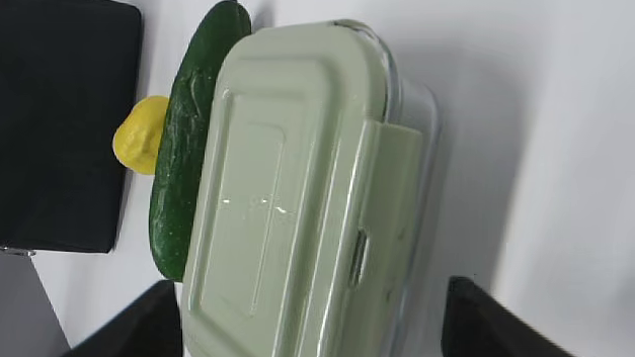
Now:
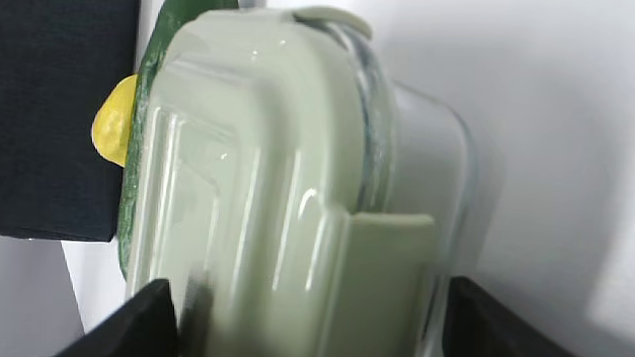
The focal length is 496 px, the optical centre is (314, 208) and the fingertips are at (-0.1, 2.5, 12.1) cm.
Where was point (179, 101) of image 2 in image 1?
[247, 84]
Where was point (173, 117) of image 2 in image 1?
[238, 97]
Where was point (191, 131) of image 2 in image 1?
[259, 102]
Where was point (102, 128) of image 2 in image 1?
[127, 138]
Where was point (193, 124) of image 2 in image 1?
[262, 97]
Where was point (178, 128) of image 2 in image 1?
[245, 104]
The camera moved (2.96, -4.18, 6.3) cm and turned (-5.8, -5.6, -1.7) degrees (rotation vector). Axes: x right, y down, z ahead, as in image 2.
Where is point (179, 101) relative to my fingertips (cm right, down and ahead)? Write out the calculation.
In image 1: (247, 84)
Lens distortion: small
Corrected for the turn = (247, 84) rotated by (5.8, 5.6, 1.7) degrees = (299, 29)
Parallax in x = 299 - 179 = 120 px
Pixels from centre = 299 - 314 = -15 px
Depth = (focal length * move right - pixels from centre * move ahead) / parallax = (496 * 2.96 - (-15) * 6.3) / 120 = (1468.16 - (-94.5)) / 120 = 1562.66 / 120 = 13.0 cm
Right of the camera = (x - centre x) * depth / focal length = (179 - 314) * 13.0 / 496 = -3.5 cm
Down from the camera = (y - centre y) * depth / focal length = (101 - 208) * 13.0 / 496 = -2.8 cm
Offset = (right, down, depth) - fingertips = (-3.5, -2.8, 13.0) - (-0.1, 2.5, 12.1) = (-3.4, -5.3, 0.9) cm
Between the fingers? no
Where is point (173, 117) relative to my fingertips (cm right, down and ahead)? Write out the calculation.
In image 1: (238, 97)
Lens distortion: small
Corrected for the turn = (238, 97) rotated by (5.8, 5.6, 1.7) degrees = (290, 43)
Parallax in x = 290 - 173 = 117 px
Pixels from centre = 290 - 314 = -24 px
Depth = (focal length * move right - pixels from centre * move ahead) / parallax = (496 * 2.96 - (-24) * 6.3) / 117 = (1468.16 - (-151.2)) / 117 = 1619.36 / 117 = 13.8 cm
Right of the camera = (x - centre x) * depth / focal length = (173 - 314) * 13.8 / 496 = -3.9 cm
Down from the camera = (y - centre y) * depth / focal length = (117 - 208) * 13.8 / 496 = -2.5 cm
Offset = (right, down, depth) - fingertips = (-3.9, -2.5, 13.8) - (-0.1, 2.5, 12.1) = (-3.8, -5.0, 1.7) cm
Between the fingers? no
